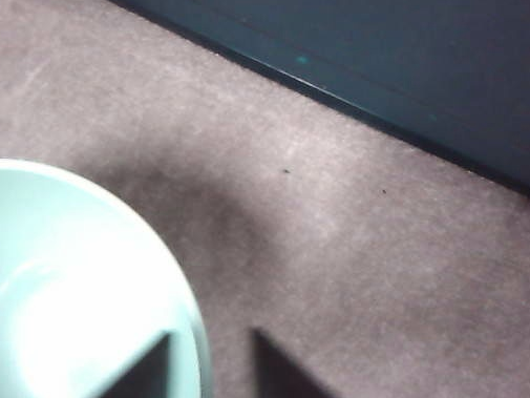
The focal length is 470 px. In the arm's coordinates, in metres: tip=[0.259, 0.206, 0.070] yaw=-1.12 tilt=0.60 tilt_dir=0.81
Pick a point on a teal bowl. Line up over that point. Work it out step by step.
Teal bowl: pixel (20, 287)
Spot straight below the gripper: (213, 344)
Gap right in the image ≈ -0.075 m
Gap up in the image ≈ 0.016 m
Image right, in the arm's axes = (cos(yaw), sin(yaw)) = (cos(-1.12), sin(-1.12)) = (0.436, -0.900)
Image up, in the arm's axes = (-sin(yaw), cos(yaw)) = (0.900, 0.436)
Move = gap right * image right + gap up * image up = -0.075 * (0.436, -0.900) + 0.016 * (0.900, 0.436) = (-0.018, 0.074) m
Goal = tip + move = (0.259, 0.206) + (-0.018, 0.074) = (0.241, 0.280) m
Length of the move = sqrt((-0.018)^2 + 0.074^2) = 0.076 m
Lined up to begin with (within 0.02 m)? 0.076 >= 0.02, so no
